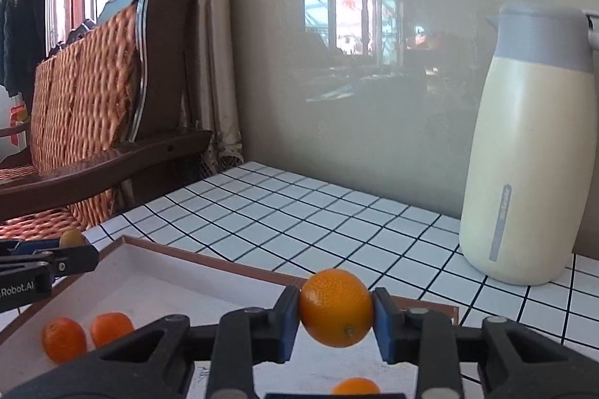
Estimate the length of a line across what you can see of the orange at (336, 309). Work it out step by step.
Physical size ≈ 3.1 cm
Endpoints: (336, 268), (336, 347)
Size in the image = 347 - 268 = 79 px
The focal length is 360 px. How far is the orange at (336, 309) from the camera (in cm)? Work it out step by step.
Distance from the camera = focal length · physical size / size in the image = 360 · 3.1 / 79 = 14.1 cm
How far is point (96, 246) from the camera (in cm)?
39.9
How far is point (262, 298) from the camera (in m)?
0.298
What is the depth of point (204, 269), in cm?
30.8
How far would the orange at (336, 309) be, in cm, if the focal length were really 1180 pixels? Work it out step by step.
Distance from the camera = focal length · physical size / size in the image = 1180 · 3.1 / 79 = 46.3 cm
